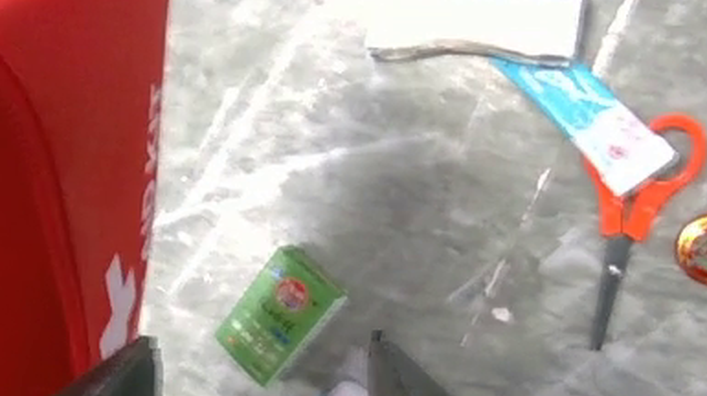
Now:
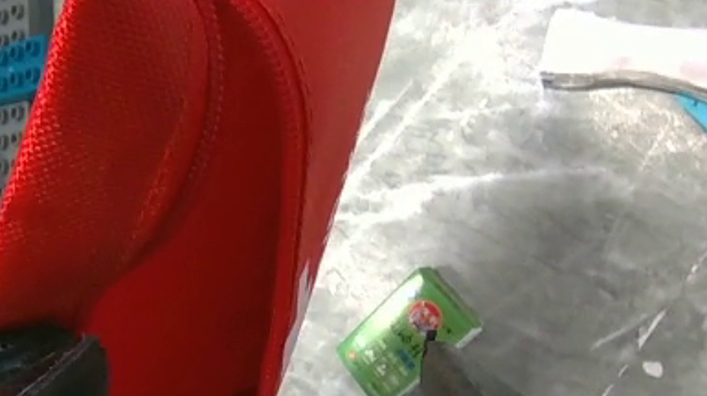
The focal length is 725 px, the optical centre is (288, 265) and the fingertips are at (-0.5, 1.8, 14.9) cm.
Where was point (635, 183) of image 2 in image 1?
[465, 144]
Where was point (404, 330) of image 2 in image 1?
[275, 309]
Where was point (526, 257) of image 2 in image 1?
[378, 225]
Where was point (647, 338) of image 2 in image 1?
[492, 286]
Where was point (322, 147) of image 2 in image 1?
[86, 158]
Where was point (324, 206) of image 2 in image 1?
[119, 210]
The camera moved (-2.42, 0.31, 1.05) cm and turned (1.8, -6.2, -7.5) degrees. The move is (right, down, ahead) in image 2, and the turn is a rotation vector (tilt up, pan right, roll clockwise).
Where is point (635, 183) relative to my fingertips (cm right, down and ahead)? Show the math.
Same point in image 1: (465, 144)
Lens distortion: small
Corrected for the turn = (465, 144) rotated by (-1.8, 6.2, 7.5) degrees = (563, 194)
Parallax in x = 563 - 635 = -72 px
Pixels from centre = 563 - 288 = 275 px
Depth = (focal length × move right - pixels from centre × move ahead) / parallax = (725 × (-2.42) - 275 × 1.05) / (-72) = (-1754.5 - 288.75) / (-72) = -2043.25 / (-72) = 28.4 cm
Right of the camera = (x - centre x) × depth / focal length = (635 - 288) × 28.4 / 725 = 13.6 cm
Down from the camera = (y - centre y) × depth / focal length = (183 - 265) × 28.4 / 725 = -3.2 cm
Offset = (right, down, depth) - fingertips = (13.6, -3.2, 28.4) - (-0.5, 1.8, 14.9) = (14.1, -5.0, 13.5) cm
Between the fingers? no
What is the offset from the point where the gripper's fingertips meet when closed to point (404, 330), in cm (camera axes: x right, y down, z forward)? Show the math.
Same point in image 1: (275, 309)
Lens distortion: small
Corrected for the turn = (275, 309) rotated by (-1.8, 6.2, 7.5) degrees = (346, 335)
Parallax in x = 346 - 404 = -58 px
Pixels from centre = 346 - 288 = 58 px
Depth = (focal length × move right - pixels from centre × move ahead) / parallax = (725 × (-2.42) - 58 × 1.05) / (-58) = (-1754.5 - 60.9) / (-58) = -1815.4 / (-58) = 31.3 cm
Right of the camera = (x - centre x) × depth / focal length = (404 - 288) × 31.3 / 725 = 5.0 cm
Down from the camera = (y - centre y) × depth / focal length = (330 - 265) × 31.3 / 725 = 2.8 cm
Offset = (right, down, depth) - fingertips = (5.0, 2.8, 31.3) - (-0.5, 1.8, 14.9) = (5.5, 1.0, 16.4) cm
Between the fingers? no
